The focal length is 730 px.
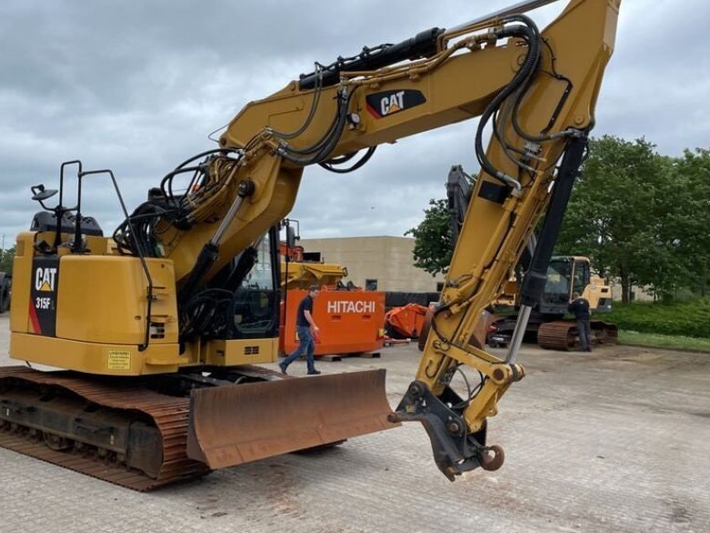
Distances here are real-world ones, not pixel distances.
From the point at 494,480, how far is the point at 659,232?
25.7m

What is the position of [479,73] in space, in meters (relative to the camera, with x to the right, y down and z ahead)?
(0.90, -1.40, 5.39)

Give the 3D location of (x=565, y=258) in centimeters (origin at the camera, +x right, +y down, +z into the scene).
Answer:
(628, -23, 2243)

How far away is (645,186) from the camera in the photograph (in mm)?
29600

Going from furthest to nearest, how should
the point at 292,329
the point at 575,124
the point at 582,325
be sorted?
1. the point at 582,325
2. the point at 292,329
3. the point at 575,124

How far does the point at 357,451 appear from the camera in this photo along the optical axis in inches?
299

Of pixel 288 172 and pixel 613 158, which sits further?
pixel 613 158

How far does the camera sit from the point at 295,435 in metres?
6.51

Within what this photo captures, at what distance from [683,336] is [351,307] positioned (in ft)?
55.9

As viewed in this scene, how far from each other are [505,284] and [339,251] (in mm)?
49737

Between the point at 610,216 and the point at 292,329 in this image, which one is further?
the point at 610,216

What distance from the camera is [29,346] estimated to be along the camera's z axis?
7.41 m

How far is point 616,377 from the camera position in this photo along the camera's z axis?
15237 millimetres

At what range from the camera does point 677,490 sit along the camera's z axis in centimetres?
666

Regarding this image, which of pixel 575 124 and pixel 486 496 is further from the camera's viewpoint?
pixel 486 496

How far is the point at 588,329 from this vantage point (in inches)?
828

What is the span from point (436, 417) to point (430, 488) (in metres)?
1.39

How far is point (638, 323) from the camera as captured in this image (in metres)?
29.4

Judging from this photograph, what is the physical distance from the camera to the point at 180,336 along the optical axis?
719cm

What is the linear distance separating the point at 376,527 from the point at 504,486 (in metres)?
1.69

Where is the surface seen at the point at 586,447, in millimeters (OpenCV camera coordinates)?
(2581, 2016, 8345)

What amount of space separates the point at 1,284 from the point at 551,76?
26.1 m

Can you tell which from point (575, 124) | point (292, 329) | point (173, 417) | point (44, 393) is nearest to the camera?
point (575, 124)
